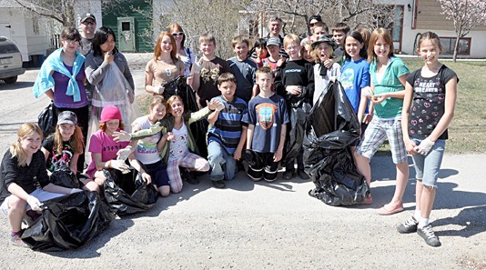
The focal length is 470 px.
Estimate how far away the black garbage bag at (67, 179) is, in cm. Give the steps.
Opposite edges: (50, 178), (79, 180)
Actual size ≈ 27.5 cm
Size in the image = √((79 - 50)² + (180 - 178)²) = 29 px
Depth = focal length · actual size / size in the image = 470 · 27.5 / 29 = 445.7 cm
